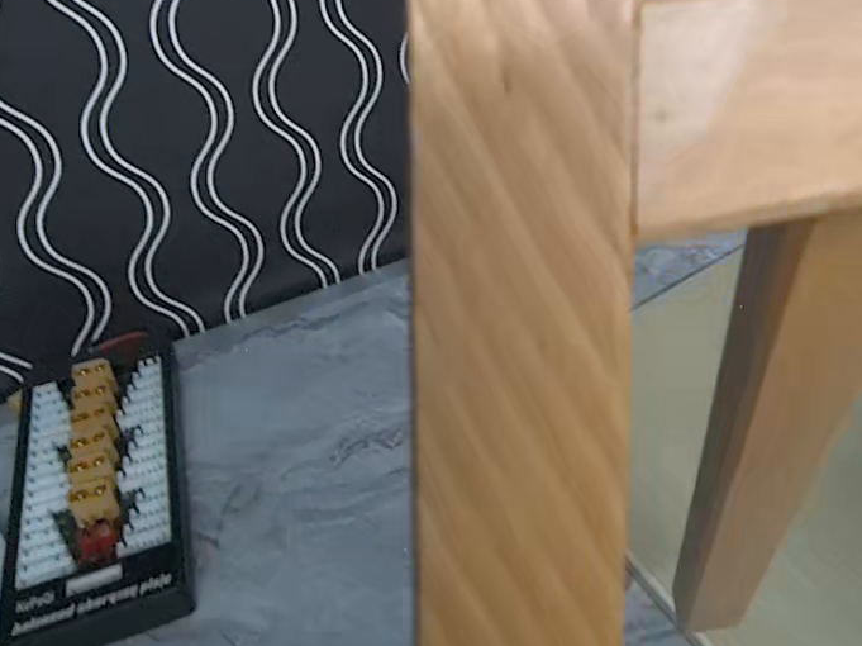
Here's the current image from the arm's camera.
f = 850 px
The depth at the small charger board is 12.8 inches.
The real-world width of the small charger board is close to 2.7 inches.
End to end, the small charger board spans about 4.8 inches.
